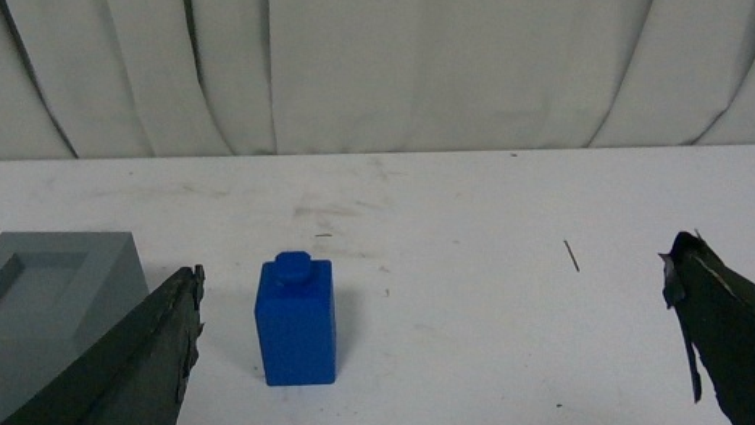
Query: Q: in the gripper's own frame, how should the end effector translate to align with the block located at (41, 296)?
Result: 8.2 inches to the left and 7.5 inches down.
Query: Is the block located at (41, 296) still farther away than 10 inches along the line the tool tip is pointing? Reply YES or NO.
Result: NO.
